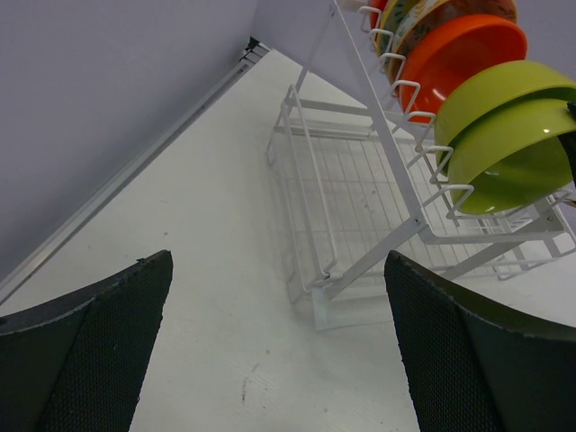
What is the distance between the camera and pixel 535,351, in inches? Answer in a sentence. From the viewpoint of this photo, pixel 535,351 is 2.5 inches away.
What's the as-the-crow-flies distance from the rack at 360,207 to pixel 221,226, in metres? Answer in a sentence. Measured point to point, the rack at 360,207 and pixel 221,226 are 0.232 metres apart.
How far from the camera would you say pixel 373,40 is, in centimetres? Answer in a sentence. Along the camera's viewing axis, pixel 373,40 is 36.0 centimetres out.
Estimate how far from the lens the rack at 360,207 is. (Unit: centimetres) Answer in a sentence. The rack at 360,207 appears at a camera distance of 58.0 centimetres.
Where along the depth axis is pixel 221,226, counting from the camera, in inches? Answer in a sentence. Along the camera's viewing axis, pixel 221,226 is 19.0 inches out.
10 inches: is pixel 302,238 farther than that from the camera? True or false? true
